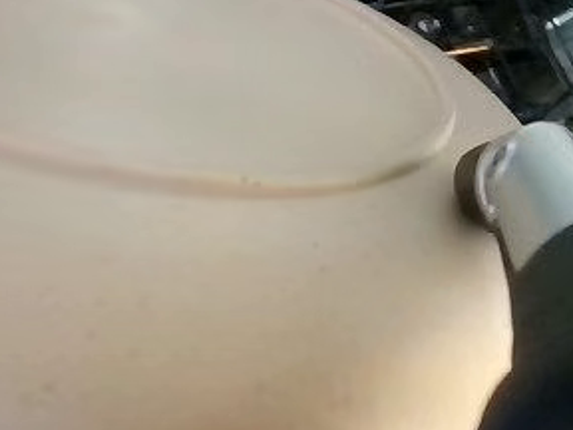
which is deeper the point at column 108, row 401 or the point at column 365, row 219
The point at column 365, row 219 is the farther one.
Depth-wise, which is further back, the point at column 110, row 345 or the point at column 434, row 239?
That would be the point at column 434, row 239.
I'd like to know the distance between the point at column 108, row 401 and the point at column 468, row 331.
approx 5.4 cm
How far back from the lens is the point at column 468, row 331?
Looks like 9.3 cm.
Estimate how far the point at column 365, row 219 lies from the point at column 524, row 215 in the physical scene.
~2.6 cm
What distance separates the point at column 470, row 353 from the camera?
Depth: 9.2 cm.
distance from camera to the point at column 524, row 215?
7.9 cm, roughly.
